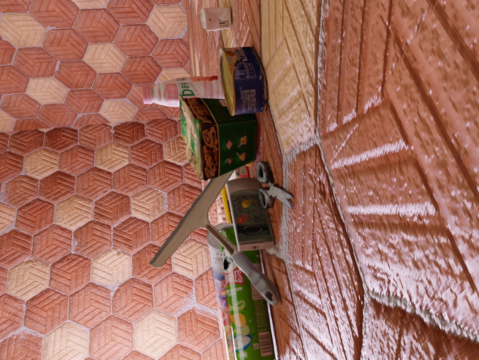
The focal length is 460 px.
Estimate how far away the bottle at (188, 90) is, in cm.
107.1
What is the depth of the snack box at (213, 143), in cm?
75.5
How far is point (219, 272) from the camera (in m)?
0.919
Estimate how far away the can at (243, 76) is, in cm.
67.4
